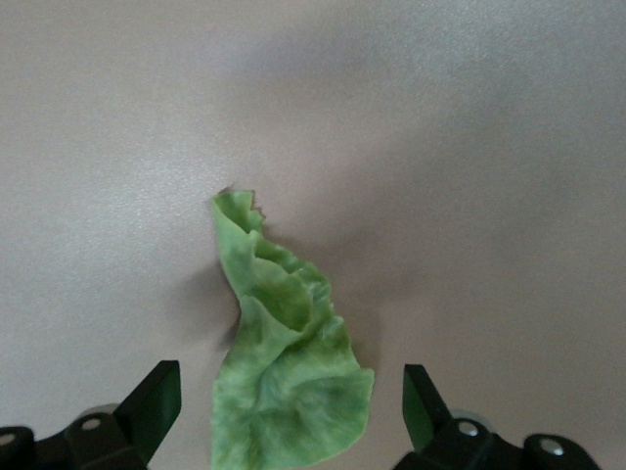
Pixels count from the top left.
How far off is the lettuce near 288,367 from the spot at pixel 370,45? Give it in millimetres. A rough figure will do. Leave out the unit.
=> 140
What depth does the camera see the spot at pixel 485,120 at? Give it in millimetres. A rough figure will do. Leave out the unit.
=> 160
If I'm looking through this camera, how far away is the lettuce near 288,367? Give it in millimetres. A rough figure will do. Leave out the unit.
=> 169
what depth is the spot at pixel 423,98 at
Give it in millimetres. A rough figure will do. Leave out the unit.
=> 157
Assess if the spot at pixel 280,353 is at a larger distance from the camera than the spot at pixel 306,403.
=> No.
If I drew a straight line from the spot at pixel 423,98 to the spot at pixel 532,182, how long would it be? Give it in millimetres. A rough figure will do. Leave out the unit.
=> 63
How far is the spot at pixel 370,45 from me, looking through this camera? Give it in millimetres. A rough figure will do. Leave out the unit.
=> 150
